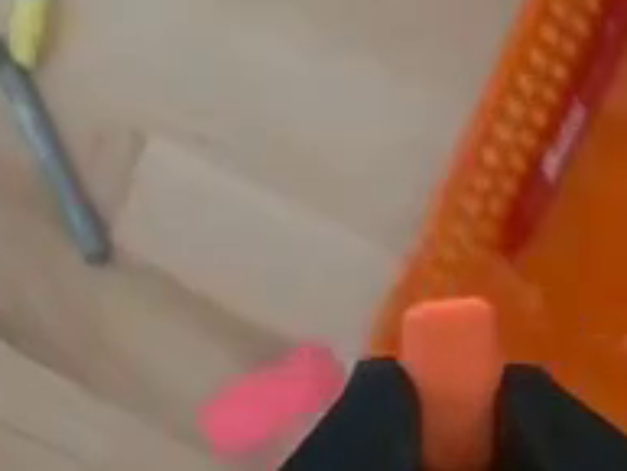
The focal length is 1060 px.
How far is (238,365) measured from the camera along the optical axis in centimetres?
35.0

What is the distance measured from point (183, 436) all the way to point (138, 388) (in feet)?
0.075

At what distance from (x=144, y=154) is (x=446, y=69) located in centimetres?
10.6

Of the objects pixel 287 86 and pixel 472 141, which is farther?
pixel 287 86

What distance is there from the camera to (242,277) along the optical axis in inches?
13.66

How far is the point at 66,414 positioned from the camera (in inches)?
14.66

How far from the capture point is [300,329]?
342 mm

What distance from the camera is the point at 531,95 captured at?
0.285 metres

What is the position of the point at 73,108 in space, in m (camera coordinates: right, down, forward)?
(-0.082, -0.043, 0.363)

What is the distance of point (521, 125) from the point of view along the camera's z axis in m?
0.288

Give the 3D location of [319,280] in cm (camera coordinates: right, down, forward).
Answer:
(0.3, 1.5, 33.8)

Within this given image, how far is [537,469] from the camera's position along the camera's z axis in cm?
8.2

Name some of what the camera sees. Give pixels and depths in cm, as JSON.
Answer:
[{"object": "red crayon", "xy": [566, 121], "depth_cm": 30.4}]

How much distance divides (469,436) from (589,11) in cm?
21.6

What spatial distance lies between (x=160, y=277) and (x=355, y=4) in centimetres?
11.1

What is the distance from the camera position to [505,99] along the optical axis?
27.0 centimetres

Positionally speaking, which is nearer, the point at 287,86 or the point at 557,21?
the point at 557,21
